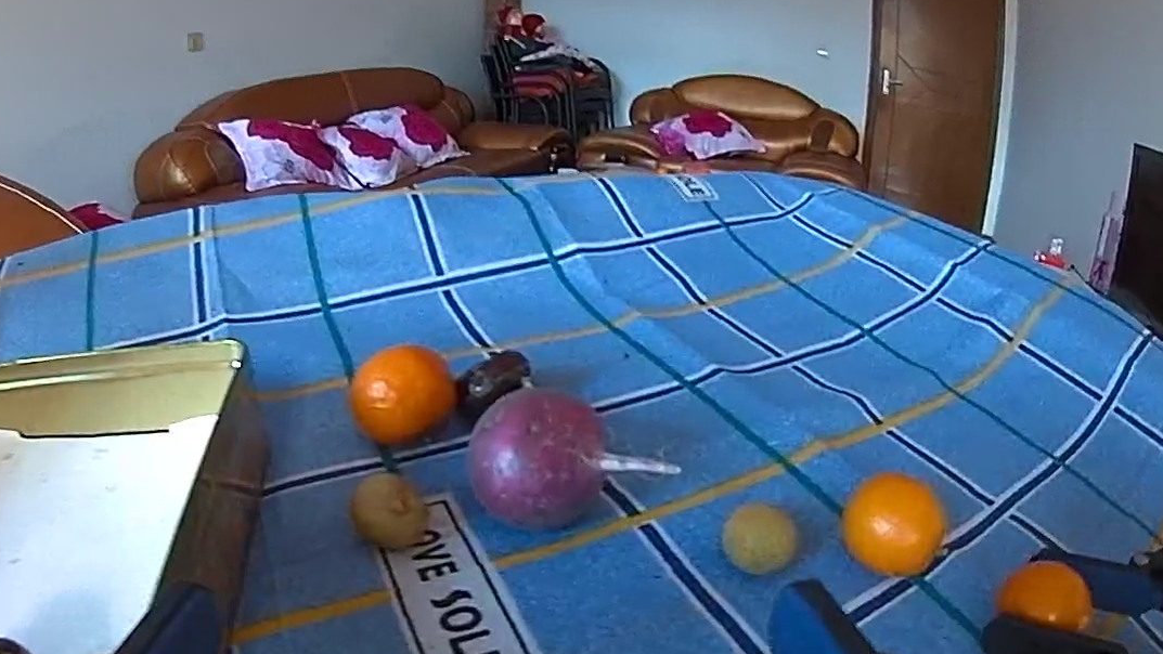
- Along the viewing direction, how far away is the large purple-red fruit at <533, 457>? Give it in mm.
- 222 mm
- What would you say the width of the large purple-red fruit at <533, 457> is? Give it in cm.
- 4.6 cm
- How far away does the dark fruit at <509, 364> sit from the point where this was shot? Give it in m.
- 0.300 m
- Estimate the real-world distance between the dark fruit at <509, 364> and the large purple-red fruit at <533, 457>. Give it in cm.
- 8.6 cm
